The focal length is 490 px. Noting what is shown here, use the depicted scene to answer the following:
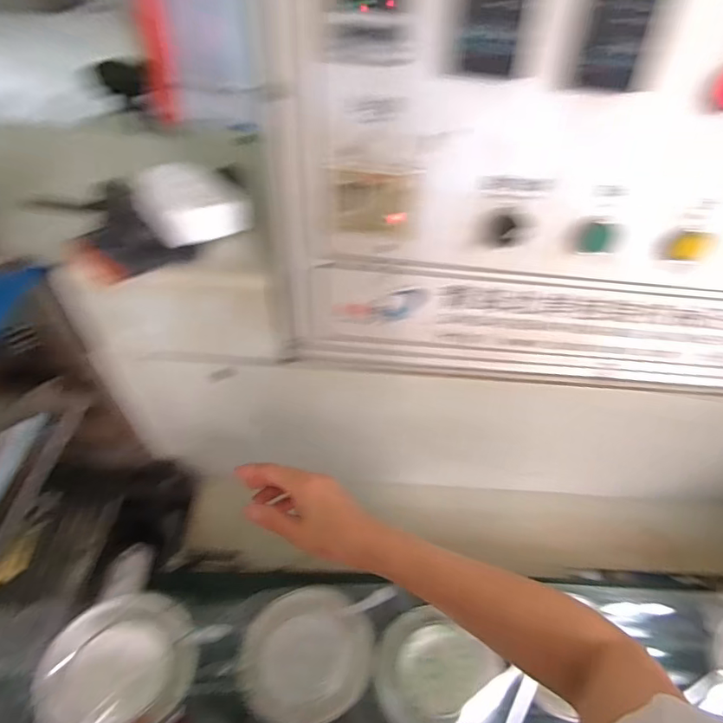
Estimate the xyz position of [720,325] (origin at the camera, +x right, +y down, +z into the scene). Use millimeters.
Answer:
(341, -34, 436)

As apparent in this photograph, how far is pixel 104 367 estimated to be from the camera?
1.754 feet

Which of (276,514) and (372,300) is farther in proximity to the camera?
(372,300)

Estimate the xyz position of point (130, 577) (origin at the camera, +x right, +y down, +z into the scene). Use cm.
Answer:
(-28.5, 27.2, 61.2)

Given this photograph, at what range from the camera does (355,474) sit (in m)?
0.628

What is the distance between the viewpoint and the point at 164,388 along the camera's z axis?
1.831 feet

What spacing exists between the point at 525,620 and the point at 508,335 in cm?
25.5

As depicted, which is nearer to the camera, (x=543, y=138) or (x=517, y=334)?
(x=543, y=138)

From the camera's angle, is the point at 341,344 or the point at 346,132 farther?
the point at 341,344

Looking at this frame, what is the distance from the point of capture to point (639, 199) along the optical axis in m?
0.374

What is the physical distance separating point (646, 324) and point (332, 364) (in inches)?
12.15

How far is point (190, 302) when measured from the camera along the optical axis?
1.495ft

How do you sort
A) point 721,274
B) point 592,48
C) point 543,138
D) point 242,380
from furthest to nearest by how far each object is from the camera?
1. point 242,380
2. point 721,274
3. point 543,138
4. point 592,48

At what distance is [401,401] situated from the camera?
2.016 ft

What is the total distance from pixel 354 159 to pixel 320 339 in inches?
6.56

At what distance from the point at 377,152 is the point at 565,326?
22.8cm

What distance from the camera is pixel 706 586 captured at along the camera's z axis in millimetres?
538

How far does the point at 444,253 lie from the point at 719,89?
212 millimetres

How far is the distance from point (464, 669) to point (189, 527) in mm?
386

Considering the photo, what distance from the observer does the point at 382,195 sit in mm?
393

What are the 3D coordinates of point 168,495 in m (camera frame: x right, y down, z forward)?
(-0.240, 0.173, 0.629)

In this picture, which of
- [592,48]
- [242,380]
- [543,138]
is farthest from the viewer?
[242,380]

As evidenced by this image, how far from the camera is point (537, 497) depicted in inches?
24.13
